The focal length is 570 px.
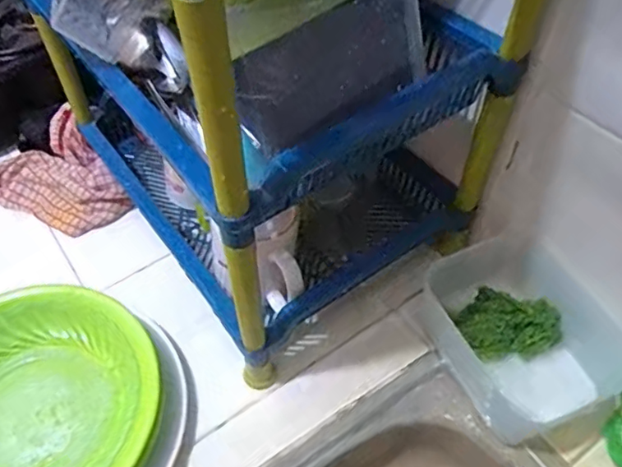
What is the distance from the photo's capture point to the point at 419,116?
1.424ft

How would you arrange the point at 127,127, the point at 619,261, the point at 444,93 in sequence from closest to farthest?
the point at 444,93
the point at 619,261
the point at 127,127

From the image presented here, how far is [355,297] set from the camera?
591mm

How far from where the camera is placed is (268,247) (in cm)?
50.1

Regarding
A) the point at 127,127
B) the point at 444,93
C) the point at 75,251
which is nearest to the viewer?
the point at 444,93

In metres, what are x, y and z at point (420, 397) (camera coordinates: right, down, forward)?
(0.100, 0.151, 0.531)

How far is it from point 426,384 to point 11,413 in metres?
0.374

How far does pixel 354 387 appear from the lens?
21.01 inches

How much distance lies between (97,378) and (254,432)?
0.483 ft

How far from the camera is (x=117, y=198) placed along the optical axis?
2.114 feet

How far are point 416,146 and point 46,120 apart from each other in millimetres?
461

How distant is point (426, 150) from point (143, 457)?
38.1cm

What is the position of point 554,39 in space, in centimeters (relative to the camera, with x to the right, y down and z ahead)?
(17.7, -14.1, 42.6)

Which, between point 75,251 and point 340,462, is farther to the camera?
point 75,251

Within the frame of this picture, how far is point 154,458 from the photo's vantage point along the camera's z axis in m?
0.450

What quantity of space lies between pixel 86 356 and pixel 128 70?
259 mm

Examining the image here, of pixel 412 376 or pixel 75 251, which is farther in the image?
pixel 75 251

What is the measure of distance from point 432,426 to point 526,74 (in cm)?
31.2

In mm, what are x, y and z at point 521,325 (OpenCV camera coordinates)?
(194, 85, 538)

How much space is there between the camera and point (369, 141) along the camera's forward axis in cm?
42.1

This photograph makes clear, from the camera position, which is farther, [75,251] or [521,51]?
[75,251]

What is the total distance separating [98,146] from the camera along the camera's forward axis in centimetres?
63.2

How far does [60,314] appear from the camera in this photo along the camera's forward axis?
523 mm
